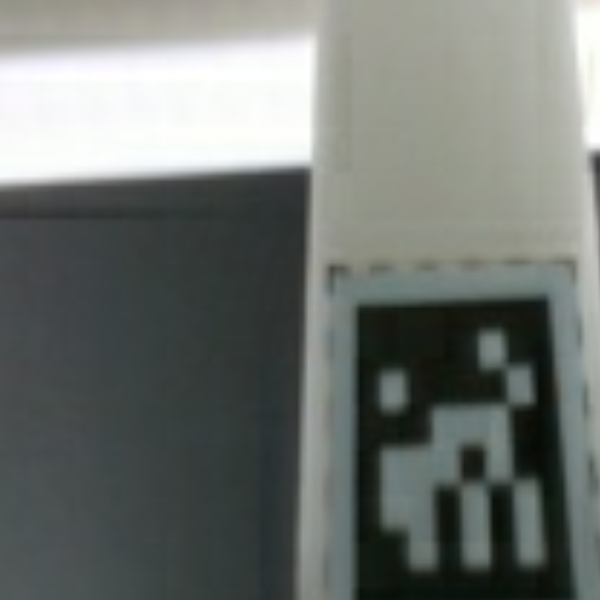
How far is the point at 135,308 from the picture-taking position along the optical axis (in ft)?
0.920

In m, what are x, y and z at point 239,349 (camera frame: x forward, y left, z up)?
(0.283, 0.018, -0.009)

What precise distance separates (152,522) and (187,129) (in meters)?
0.134

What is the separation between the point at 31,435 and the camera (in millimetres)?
311

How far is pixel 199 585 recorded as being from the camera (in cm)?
33.6

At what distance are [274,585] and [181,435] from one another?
0.052 m

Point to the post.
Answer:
[458, 175]

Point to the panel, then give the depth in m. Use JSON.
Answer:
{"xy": [43, 60], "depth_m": 0.206}

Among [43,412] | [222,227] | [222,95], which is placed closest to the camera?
[222,95]

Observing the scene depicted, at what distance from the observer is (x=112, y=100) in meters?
0.208

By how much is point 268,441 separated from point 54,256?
0.072 m

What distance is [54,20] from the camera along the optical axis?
0.686 ft

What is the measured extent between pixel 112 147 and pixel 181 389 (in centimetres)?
8.8

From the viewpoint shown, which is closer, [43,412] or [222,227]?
[222,227]

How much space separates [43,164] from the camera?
0.217m

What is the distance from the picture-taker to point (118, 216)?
0.266 metres

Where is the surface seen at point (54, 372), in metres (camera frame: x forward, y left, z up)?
(0.296, 0.076, -0.013)

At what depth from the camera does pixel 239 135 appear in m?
0.208

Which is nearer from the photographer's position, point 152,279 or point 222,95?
point 222,95
